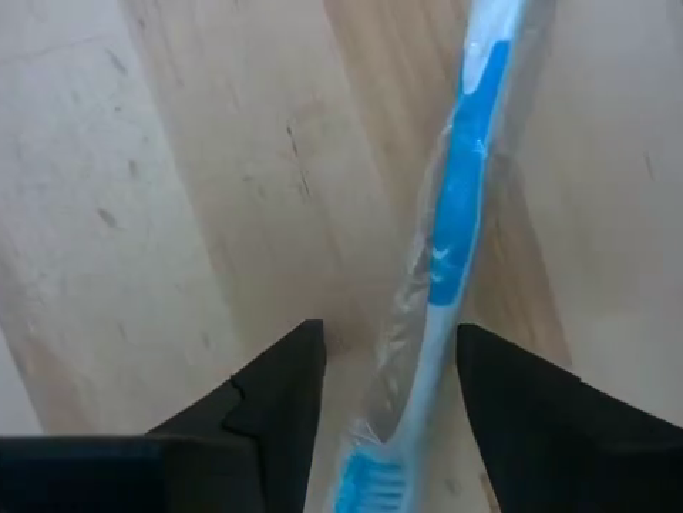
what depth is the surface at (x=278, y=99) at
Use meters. About 0.109 meters.
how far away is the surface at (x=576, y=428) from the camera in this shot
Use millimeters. About 60 millimeters.
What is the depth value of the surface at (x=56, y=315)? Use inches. About 4.1 inches.
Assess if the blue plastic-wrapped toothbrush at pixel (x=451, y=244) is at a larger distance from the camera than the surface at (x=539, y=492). Yes.
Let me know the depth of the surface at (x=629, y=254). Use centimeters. About 11.4 centimeters.
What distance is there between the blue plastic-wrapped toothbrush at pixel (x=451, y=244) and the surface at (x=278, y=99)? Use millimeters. About 53 millimeters.
